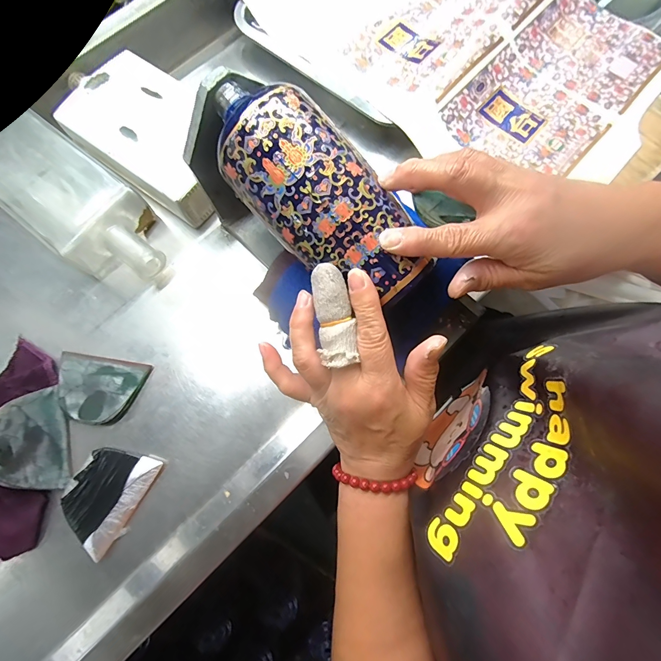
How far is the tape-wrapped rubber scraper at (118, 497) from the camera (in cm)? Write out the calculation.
Edges: (157, 457), (93, 562)
Real span ≈ 10.4 cm
Apparent span = √((157 - 93)² + (562 - 457)²) = 123 px
Focal length ≈ 350 px
Distance from the camera = focal length · real span / apparent span = 350 · 10.4 / 123 = 29.6 cm
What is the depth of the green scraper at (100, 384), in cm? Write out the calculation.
Edges: (58, 368), (153, 368)
Real span ≈ 8.6 cm
Apparent span = 153 - 58 = 95 px
Distance from the camera = focal length · real span / apparent span = 350 · 8.6 / 95 = 31.7 cm
